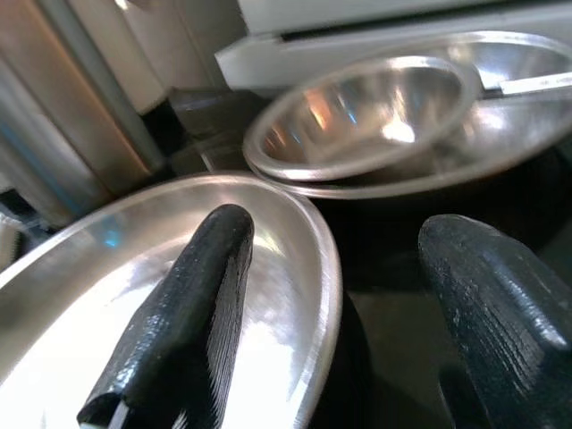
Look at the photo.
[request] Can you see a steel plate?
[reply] yep
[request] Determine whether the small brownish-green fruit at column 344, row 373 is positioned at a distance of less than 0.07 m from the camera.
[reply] I can't spot any small brownish-green fruit.
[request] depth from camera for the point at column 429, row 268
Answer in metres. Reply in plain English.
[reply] Estimated at 0.091 m.
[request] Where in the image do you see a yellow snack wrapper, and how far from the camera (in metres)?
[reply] I'd need a view that shows the yellow snack wrapper, and this one doesn't.
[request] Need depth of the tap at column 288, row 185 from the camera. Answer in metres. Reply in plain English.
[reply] The camera can't see the tap from here.
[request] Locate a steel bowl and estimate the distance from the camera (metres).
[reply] column 366, row 115, 0.224 m
